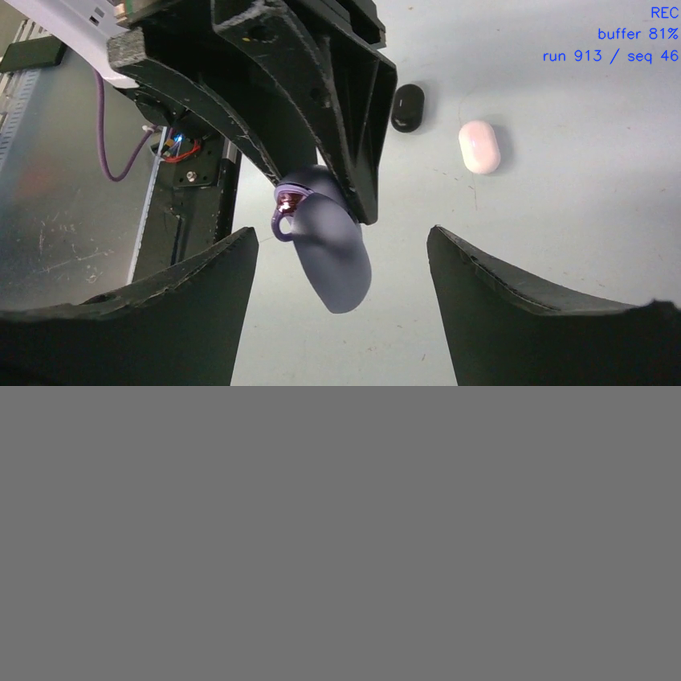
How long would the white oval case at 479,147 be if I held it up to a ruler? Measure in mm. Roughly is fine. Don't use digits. Sixty-five millimetres.
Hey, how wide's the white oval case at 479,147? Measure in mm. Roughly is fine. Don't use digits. Forty-one millimetres.
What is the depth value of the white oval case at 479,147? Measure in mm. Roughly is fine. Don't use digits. Three hundred eighty-eight millimetres.
